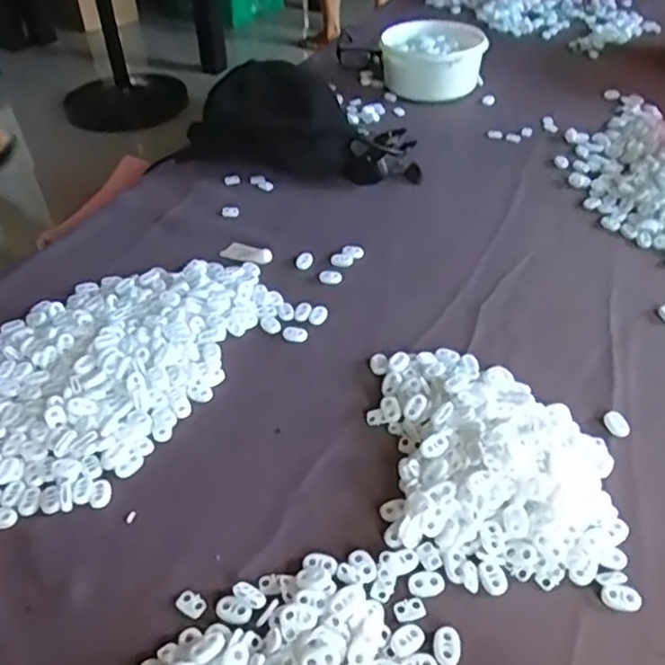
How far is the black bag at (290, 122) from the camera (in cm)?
82.7
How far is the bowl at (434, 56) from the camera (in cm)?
104.5
